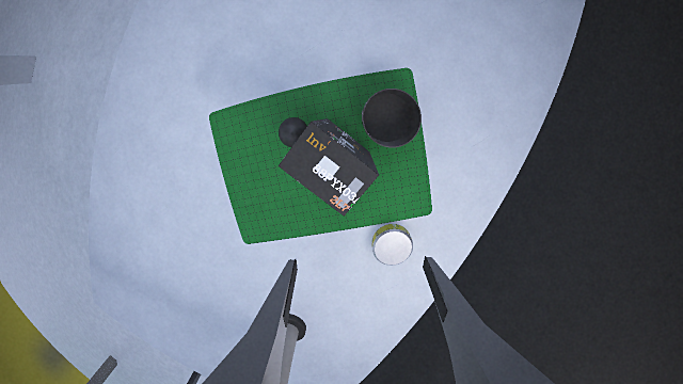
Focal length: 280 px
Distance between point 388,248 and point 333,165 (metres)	0.28 m
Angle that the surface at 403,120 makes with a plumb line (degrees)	89 degrees
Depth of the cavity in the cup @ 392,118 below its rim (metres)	0.07 m
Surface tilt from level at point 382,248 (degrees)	0 degrees
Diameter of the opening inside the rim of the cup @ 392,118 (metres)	0.10 m
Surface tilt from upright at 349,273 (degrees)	90 degrees
